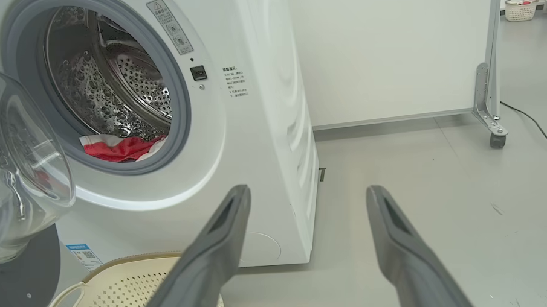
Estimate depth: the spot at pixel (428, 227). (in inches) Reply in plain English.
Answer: From the lens, the spot at pixel (428, 227) is about 23.7 inches away.
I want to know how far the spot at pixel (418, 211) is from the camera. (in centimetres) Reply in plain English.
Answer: Seen from the camera, the spot at pixel (418, 211) lies at a depth of 65.9 centimetres.
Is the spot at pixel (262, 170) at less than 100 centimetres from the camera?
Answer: Yes
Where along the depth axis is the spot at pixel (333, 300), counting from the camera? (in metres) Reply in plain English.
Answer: Looking through the camera, the spot at pixel (333, 300) is about 0.536 metres away.
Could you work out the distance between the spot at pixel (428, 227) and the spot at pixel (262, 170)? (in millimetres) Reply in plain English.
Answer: A straight line from the spot at pixel (428, 227) to the spot at pixel (262, 170) would be 390 millimetres long.
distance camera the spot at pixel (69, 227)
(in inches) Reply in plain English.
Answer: In camera coordinates, the spot at pixel (69, 227) has a depth of 26.8 inches.
